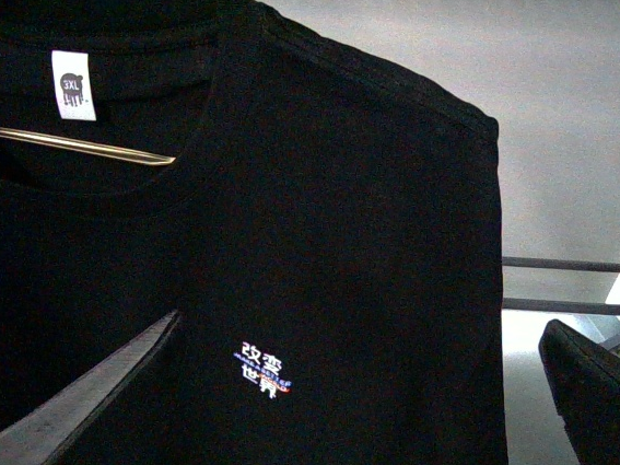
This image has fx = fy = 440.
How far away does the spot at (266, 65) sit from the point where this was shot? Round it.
22 centimetres
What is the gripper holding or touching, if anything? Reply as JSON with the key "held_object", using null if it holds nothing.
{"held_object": null}
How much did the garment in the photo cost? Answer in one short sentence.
I can't tell its price from the photo.
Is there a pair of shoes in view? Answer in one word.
No
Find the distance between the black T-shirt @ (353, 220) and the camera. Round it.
23 centimetres
